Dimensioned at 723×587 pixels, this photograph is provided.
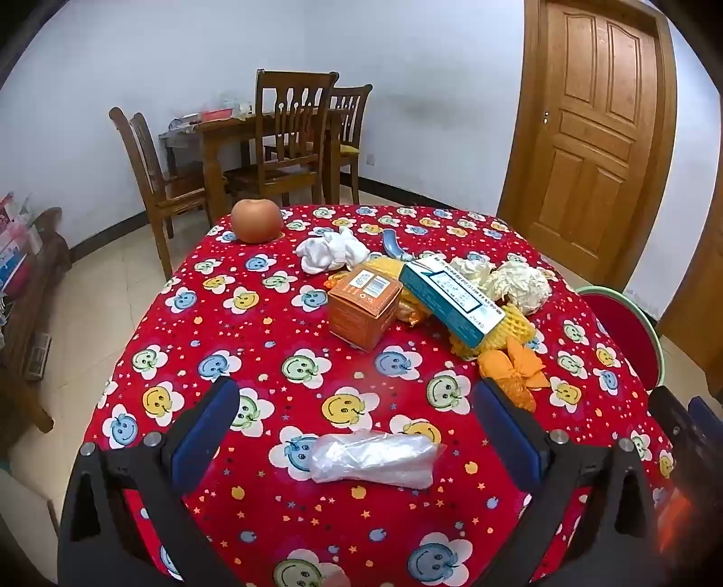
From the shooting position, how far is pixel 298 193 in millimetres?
2081

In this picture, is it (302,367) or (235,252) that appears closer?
(302,367)

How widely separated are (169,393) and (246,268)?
184 millimetres

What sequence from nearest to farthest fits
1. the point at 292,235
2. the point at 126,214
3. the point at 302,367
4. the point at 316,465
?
the point at 316,465
the point at 302,367
the point at 292,235
the point at 126,214

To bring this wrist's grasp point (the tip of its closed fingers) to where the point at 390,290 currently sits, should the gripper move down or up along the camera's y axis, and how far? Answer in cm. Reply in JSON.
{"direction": "up", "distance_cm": 4.2}

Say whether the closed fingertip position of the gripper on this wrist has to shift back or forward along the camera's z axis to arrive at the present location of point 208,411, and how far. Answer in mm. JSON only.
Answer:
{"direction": "back", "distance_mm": 52}

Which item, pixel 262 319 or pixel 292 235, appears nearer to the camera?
pixel 262 319

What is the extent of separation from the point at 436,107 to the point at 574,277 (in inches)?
57.43

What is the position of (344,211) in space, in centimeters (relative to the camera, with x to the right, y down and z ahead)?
(-2.5, -15.2, 46.6)

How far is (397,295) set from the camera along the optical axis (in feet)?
0.721

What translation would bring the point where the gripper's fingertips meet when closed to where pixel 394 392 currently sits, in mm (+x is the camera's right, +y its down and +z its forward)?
(27, 33, 63)

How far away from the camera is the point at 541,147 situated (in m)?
1.300

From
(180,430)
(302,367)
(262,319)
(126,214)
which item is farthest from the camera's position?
(126,214)

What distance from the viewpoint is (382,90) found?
167.3 cm

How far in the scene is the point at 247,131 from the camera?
3.150 feet

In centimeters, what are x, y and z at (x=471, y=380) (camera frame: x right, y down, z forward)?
(8.9, 6.4, 19.9)

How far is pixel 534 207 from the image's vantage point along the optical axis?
5.036 feet

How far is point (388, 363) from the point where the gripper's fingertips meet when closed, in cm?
9.3

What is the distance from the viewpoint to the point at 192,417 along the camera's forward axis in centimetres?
7.2

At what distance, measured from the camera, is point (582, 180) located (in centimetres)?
119.3

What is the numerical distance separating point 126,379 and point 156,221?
1.178 metres

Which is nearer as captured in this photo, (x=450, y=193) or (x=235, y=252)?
(x=235, y=252)

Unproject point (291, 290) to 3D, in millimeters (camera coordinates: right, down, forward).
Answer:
(-70, -9, 286)

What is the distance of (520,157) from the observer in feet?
4.207

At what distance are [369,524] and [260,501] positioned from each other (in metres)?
0.065

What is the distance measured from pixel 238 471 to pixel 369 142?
233.8cm

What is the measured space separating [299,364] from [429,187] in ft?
6.360
